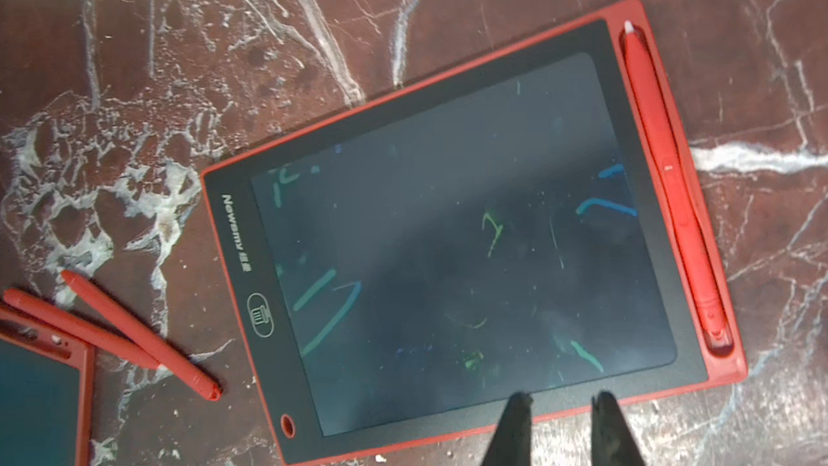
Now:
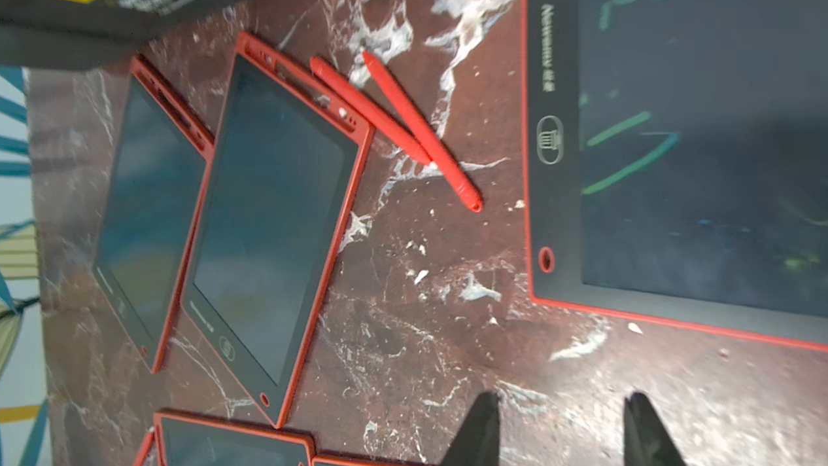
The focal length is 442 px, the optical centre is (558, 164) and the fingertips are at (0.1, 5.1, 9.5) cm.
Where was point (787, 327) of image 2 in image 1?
[483, 417]
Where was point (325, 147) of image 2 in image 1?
[46, 379]
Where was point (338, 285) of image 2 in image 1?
out of view
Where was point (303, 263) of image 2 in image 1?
out of view
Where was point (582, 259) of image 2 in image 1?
[317, 414]
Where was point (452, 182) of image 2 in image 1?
[185, 378]
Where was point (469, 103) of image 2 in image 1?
[184, 296]
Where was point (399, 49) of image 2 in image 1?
[102, 259]
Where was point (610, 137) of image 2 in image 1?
[310, 299]
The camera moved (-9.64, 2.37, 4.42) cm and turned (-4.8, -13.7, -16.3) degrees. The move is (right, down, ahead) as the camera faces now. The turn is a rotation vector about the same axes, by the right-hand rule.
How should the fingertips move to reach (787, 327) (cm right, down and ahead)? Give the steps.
In image 1: (483, 417)
Lens distortion: small
Corrected for the turn = (483, 417) rotated by (4.8, 13.7, 16.3) degrees = (531, 350)
Parallax in x = 531 - 787 = -256 px
Pixels from centre = 531 - 558 = -27 px
Depth = (focal length × move right - pixels from centre × move ahead) / parallax = (442 × (-9.64) - (-27) × 4.42) / (-256) = (-4260.88 - (-119.34)) / (-256) = -4141.54 / (-256) = 16.2 cm
Right of the camera ≈ 8.4 cm
Down from the camera ≈ 5.6 cm
From the fingertips = (right, down, depth) - fingertips = (8.4, 5.6, 16.2) - (0.1, 5.1, 9.5) = (8.3, 0.5, 6.7) cm
If I closed now, would that point be between the fingertips? no
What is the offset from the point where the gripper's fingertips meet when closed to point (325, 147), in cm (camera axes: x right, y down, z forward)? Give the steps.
In image 1: (46, 379)
Lens distortion: small
Corrected for the turn = (46, 379) rotated by (4.8, 13.7, 16.3) degrees = (225, 193)
Parallax in x = 225 - 325 = -100 px
Pixels from centre = 225 - 558 = -333 px
Depth = (focal length × move right - pixels from centre × move ahead) / parallax = (442 × (-9.64) - (-333) × 4.42) / (-100) = (-4260.88 - (-1471.86)) / (-100) = -2789.02 / (-100) = 27.9 cm
Right of the camera = (x - centre x) × depth / focal length = (325 - 558) × 27.9 / 442 = -14.7 cm
Down from the camera = (y - centre y) × depth / focal length = (147 - 164) × 27.9 / 442 = -1.1 cm
From the fingertips = (right, down, depth) - fingertips = (-14.7, -1.1, 27.9) - (0.1, 5.1, 9.5) = (-14.8, -6.2, 18.4) cm
If I closed now, would that point be between the fingertips? no
